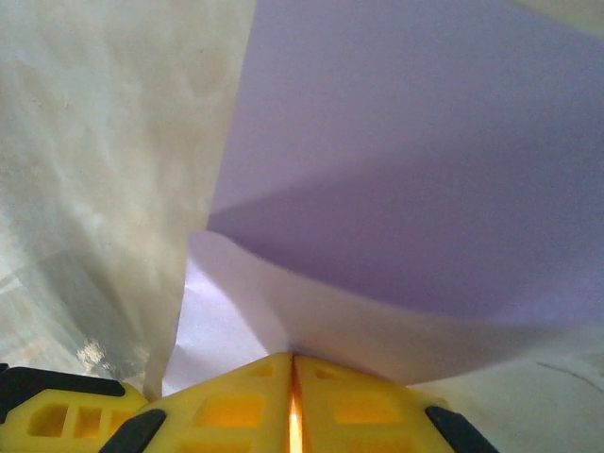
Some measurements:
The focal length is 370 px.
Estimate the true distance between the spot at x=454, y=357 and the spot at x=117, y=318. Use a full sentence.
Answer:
The distance of the spot at x=454, y=357 from the spot at x=117, y=318 is about 123 millimeters.
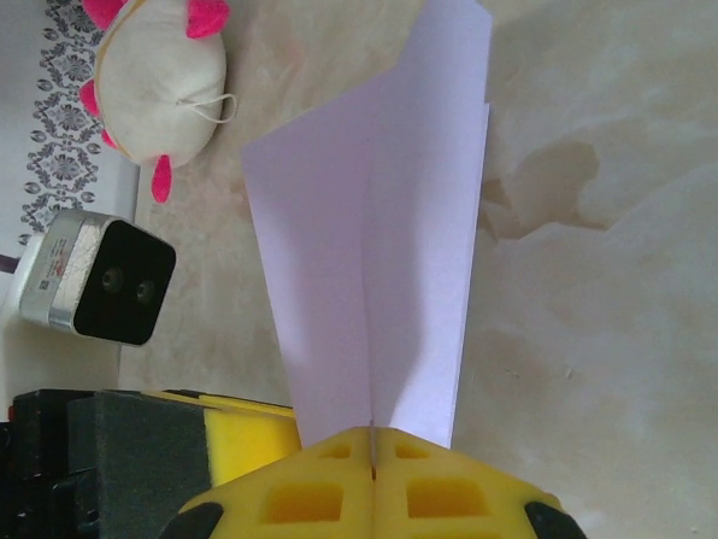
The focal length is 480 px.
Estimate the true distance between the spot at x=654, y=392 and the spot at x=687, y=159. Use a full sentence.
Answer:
The distance of the spot at x=654, y=392 from the spot at x=687, y=159 is about 56 millimeters.
